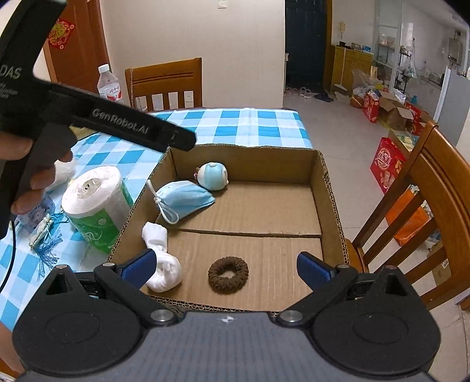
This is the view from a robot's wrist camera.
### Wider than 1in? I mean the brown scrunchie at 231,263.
yes

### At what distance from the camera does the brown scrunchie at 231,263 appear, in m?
It's 0.251m away.

